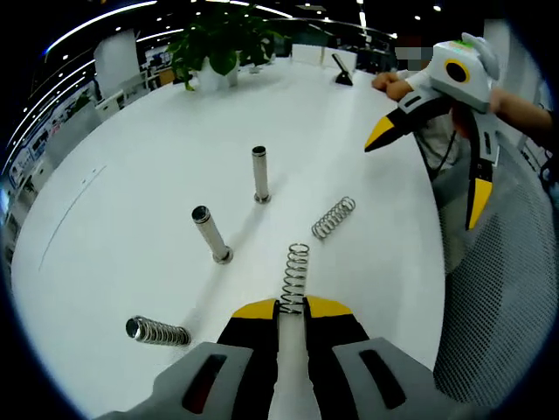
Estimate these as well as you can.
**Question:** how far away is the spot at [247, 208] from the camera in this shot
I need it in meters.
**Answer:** I'd estimate 0.183 meters.

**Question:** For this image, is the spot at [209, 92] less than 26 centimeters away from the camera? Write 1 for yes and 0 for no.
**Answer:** 0

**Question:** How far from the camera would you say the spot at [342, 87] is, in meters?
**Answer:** 0.541 meters from the camera.

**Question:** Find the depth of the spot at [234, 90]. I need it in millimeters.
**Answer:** Estimated at 455 millimeters.

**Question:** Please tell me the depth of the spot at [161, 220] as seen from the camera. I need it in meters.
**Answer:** 0.167 meters, roughly.

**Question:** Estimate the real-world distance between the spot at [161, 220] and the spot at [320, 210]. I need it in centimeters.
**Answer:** Approximately 17.1 centimeters.

